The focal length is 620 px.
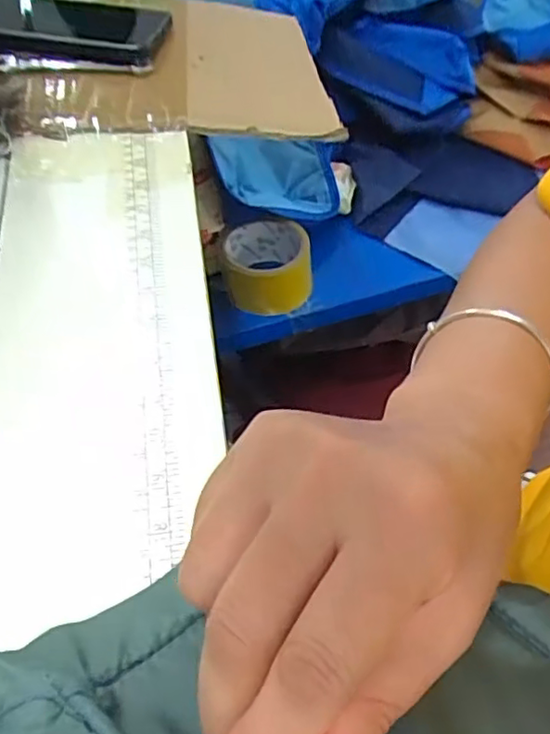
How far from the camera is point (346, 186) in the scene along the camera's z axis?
751 mm

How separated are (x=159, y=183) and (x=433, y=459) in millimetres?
340

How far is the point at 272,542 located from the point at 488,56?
38.32 inches

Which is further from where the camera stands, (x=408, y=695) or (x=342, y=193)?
(x=342, y=193)

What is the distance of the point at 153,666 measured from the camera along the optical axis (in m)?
0.194

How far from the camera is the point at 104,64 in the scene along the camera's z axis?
20.04 inches

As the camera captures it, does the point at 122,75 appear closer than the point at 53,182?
No

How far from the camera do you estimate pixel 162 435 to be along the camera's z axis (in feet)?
1.014

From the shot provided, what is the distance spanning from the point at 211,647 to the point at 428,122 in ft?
2.636

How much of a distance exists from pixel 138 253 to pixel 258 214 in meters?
0.285

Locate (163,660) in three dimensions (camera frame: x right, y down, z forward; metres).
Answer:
(-0.036, 0.095, 0.197)

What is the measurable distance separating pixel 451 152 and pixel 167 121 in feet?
1.546

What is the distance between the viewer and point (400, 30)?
0.800 meters

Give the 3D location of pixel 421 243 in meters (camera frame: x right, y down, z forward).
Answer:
(0.172, -0.142, 0.736)

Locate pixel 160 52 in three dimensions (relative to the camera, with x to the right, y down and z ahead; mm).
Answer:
(-86, -241, 518)

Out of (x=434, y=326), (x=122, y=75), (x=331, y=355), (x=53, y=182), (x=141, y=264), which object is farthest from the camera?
(x=331, y=355)

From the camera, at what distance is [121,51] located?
19.92 inches

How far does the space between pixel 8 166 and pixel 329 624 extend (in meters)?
0.412

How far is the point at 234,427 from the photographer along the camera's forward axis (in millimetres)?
1140

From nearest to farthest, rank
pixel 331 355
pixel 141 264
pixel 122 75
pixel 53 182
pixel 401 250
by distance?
pixel 141 264 < pixel 53 182 < pixel 122 75 < pixel 401 250 < pixel 331 355

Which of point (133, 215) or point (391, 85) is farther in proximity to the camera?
point (391, 85)

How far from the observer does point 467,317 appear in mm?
268

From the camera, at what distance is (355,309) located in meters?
0.699
